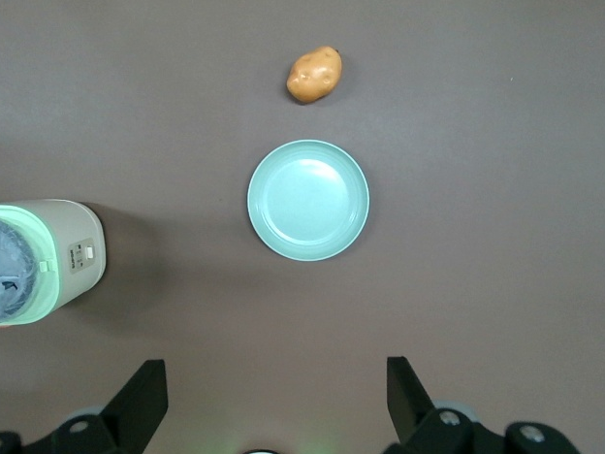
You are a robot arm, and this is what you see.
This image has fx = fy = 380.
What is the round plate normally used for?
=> It is normally used for holding or serving food.
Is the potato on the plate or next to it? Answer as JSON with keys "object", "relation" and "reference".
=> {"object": "potato", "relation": "next to", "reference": "plate"}
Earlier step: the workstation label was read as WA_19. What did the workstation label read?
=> The workstation label read WA_19.
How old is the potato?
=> I can't tell the potato's age from the photo.
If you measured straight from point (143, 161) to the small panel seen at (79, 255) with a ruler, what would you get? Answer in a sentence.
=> A string stretched from point (143, 161) to the small panel seen at (79, 255) would measure 18.1 cm.
